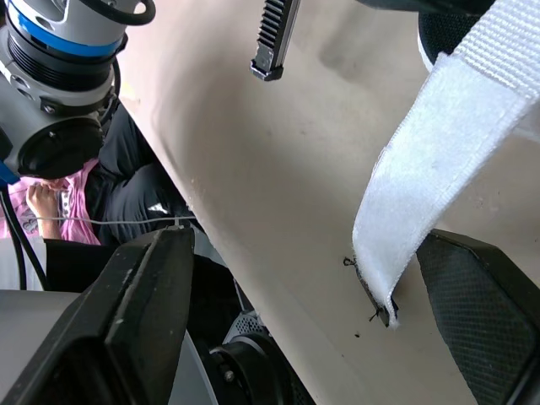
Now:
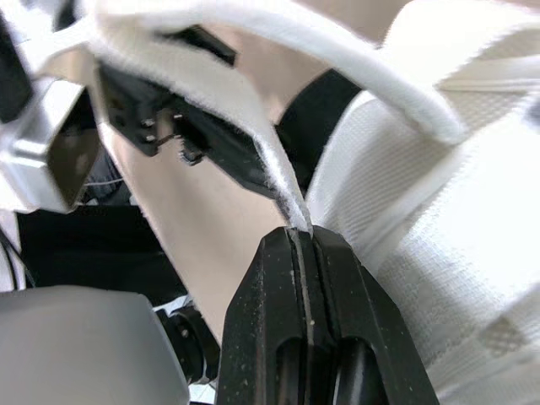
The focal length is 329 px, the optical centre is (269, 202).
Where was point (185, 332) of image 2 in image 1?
[229, 373]
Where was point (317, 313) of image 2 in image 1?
on the gripper
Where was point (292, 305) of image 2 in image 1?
on the gripper
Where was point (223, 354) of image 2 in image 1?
on the gripper
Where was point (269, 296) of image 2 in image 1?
on the gripper
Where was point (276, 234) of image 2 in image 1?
on the gripper
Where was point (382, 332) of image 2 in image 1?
on the gripper
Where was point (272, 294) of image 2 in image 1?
on the gripper
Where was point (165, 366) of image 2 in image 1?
out of view
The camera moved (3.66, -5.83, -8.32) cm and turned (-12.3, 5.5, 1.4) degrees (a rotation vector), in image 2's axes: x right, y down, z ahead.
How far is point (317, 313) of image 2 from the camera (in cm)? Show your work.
Same point in image 1: it moves with the camera, so can't triangulate
Depth by eye ≈ 6.1 cm
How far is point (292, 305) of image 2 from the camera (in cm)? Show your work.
Same point in image 1: it moves with the camera, so can't triangulate
Depth by eye ≈ 6.1 cm
